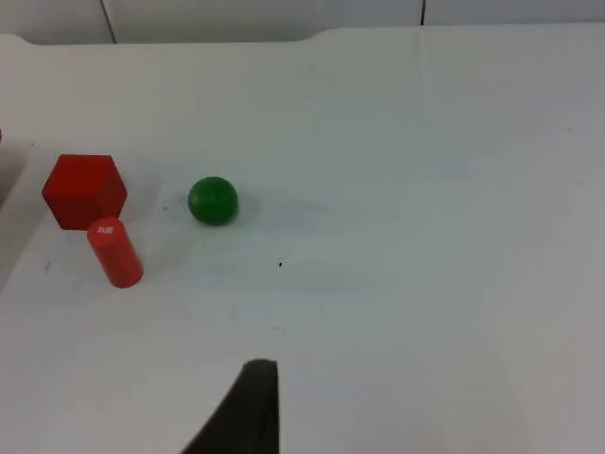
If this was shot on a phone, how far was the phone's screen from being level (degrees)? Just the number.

42

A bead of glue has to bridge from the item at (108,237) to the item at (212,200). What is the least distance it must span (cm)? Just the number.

6.1

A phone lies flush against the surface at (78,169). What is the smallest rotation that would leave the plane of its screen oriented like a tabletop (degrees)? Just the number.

1

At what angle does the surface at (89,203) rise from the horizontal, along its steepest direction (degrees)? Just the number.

88

